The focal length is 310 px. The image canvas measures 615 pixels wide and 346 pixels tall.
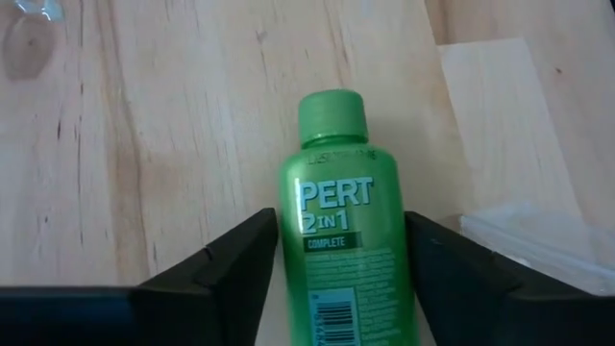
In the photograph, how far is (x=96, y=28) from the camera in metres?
0.106

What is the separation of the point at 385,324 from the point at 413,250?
23mm

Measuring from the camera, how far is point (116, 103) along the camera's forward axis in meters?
0.103

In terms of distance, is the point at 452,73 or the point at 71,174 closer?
the point at 71,174

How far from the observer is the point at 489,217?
11.5cm

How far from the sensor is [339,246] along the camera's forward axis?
0.264ft

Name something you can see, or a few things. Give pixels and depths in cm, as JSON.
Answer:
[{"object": "green bottle", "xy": [343, 231], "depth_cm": 8.1}]

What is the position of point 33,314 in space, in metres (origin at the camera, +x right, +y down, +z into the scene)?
(-0.031, 0.015, 0.034)

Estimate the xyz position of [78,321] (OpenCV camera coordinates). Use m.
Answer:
(-0.026, 0.016, 0.035)

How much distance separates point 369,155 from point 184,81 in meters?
0.069

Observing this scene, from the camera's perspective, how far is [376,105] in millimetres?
115

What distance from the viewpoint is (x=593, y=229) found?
4.72 inches

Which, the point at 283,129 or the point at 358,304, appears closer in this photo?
the point at 358,304

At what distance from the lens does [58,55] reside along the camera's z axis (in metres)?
0.103

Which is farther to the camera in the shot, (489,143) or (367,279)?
(489,143)

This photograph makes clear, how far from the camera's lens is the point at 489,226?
0.114 meters

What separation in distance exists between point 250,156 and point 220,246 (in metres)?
0.039

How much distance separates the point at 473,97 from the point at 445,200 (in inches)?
1.69
